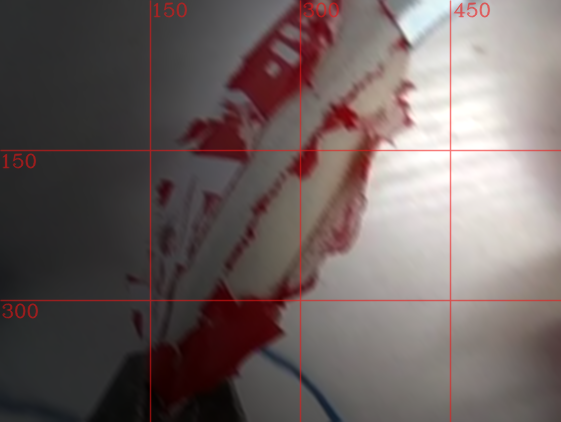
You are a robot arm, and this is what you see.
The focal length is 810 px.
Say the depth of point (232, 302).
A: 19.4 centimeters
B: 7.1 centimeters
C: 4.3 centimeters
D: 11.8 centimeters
D

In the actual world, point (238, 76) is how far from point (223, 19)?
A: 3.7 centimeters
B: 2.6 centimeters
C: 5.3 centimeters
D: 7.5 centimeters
C

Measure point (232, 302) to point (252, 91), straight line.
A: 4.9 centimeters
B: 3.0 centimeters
B

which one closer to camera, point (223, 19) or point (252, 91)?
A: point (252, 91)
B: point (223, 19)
A

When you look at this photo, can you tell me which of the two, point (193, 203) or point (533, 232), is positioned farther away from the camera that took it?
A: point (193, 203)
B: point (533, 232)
B

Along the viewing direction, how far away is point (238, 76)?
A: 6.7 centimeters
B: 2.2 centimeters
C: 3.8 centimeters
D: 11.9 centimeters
D

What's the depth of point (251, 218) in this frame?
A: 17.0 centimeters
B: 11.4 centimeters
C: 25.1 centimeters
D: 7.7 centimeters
B

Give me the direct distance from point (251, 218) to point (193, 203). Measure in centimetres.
1.1 centimeters

